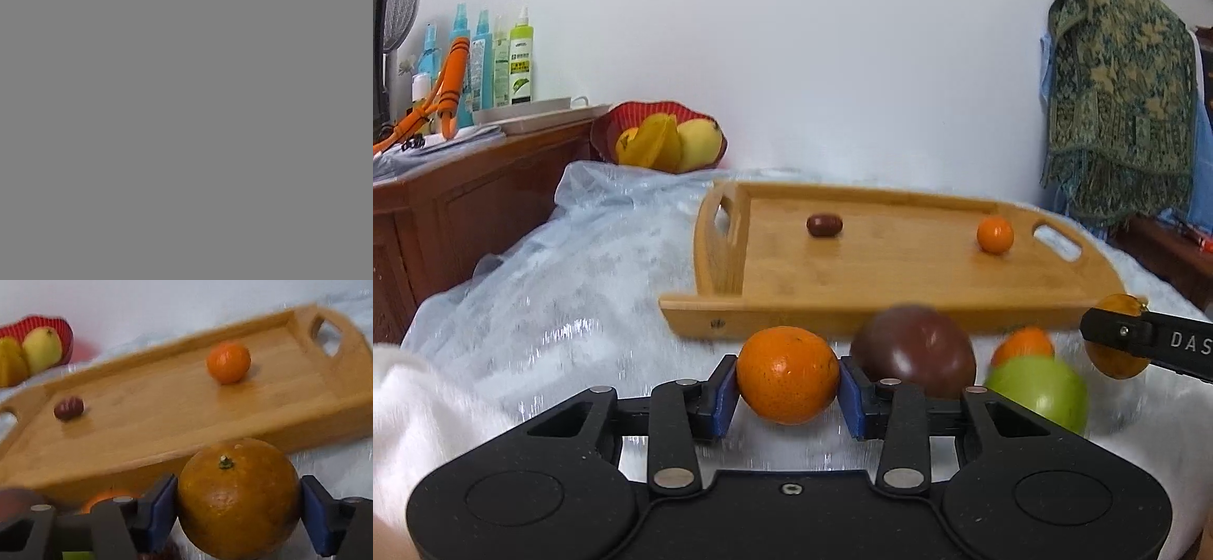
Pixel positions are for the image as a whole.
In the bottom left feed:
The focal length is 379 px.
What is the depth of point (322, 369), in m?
0.292
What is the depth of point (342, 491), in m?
0.185
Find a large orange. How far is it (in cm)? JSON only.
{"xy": [239, 506], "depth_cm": 11.0}
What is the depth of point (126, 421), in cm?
30.7
